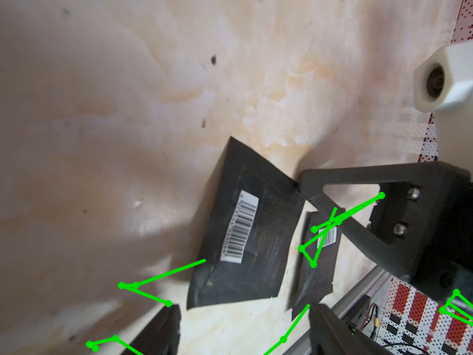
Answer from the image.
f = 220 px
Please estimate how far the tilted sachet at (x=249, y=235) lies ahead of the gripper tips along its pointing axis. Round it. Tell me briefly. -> 4 cm ahead.
